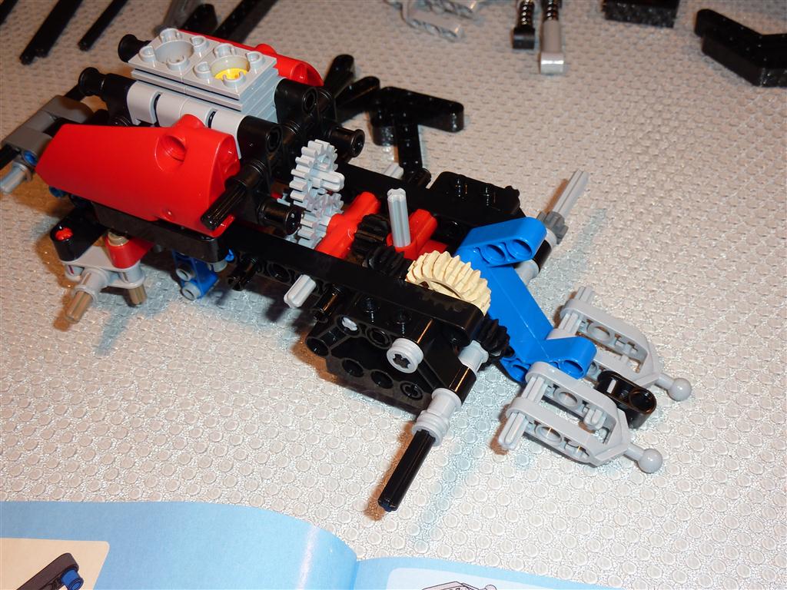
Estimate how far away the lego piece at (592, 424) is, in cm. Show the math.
Opposite edges: (498, 431), (663, 460)
Physical size ≈ 4.0 cm
Size in the image = √((663 - 498)² + (460 - 431)²) = 168 px
Focal length ≈ 950 px
Depth = focal length × physical size / size in the image = 950 × 4.0 / 168 = 22.6 cm
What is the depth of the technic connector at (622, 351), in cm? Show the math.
Opposite edges: (566, 301), (685, 400)
Physical size ≈ 4.0 cm
Size in the image = √((685 - 566)² + (400 - 301)²) = 155 px
Depth = focal length × physical size / size in the image = 950 × 4.0 / 155 = 24.5 cm
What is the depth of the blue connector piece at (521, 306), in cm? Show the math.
Opposite edges: (513, 219), (577, 378)
Physical size ≈ 4.2 cm
Size in the image = √((577 - 513)² + (378 - 219)²) = 171 px
Depth = focal length × physical size / size in the image = 950 × 4.2 / 171 = 23.3 cm
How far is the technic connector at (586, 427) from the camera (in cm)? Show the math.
Opposite edges: (499, 429), (662, 458)
Physical size ≈ 3.9 cm
Size in the image = √((662 - 499)² + (458 - 429)²) = 166 px
Depth = focal length × physical size / size in the image = 950 × 3.9 / 166 = 22.3 cm
